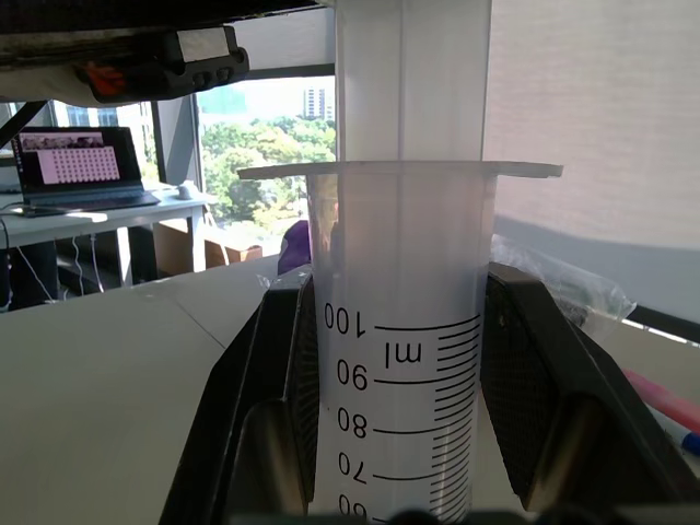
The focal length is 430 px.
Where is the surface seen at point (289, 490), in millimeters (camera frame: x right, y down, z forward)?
(-9, 35, 66)

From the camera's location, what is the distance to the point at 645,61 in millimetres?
598

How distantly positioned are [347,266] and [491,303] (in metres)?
0.030

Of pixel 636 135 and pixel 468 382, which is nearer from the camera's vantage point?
pixel 468 382

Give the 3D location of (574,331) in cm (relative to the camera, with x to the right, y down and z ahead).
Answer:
(3.6, 1.1, 6.7)

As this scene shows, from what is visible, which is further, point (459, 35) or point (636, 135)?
point (636, 135)

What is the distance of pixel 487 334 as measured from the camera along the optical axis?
0.086 meters

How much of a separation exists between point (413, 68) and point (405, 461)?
0.234 feet

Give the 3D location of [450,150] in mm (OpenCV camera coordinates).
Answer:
(19, -20, 77)

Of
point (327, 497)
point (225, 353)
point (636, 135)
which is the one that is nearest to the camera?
point (225, 353)

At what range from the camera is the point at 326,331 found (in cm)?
8.3

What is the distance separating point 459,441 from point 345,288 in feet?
0.130

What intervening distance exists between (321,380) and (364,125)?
5.0 cm

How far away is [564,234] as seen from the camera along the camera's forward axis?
751 mm

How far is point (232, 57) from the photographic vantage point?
11.4 cm

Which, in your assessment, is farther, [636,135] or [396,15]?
[636,135]

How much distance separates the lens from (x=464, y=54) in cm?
7.3

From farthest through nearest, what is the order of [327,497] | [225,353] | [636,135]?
[636,135] > [327,497] > [225,353]

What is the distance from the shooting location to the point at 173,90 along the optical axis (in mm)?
104

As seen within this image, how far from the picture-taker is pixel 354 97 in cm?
7.7

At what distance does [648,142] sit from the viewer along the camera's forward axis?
2.030 feet

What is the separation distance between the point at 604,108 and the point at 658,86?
7.2cm
